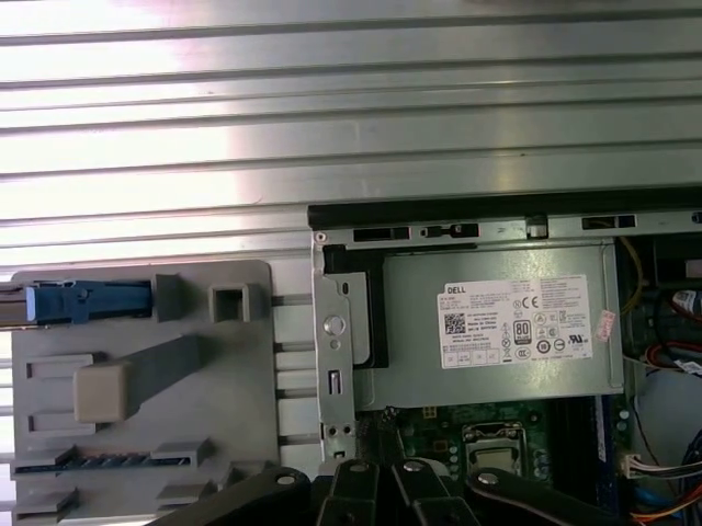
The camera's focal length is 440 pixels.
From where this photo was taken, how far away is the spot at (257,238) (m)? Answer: Its depth is about 0.374 m.
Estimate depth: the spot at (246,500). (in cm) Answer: Around 9.5 cm.
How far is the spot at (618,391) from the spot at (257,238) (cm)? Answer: 28.1 cm or so.
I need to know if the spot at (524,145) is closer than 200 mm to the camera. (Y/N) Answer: N.
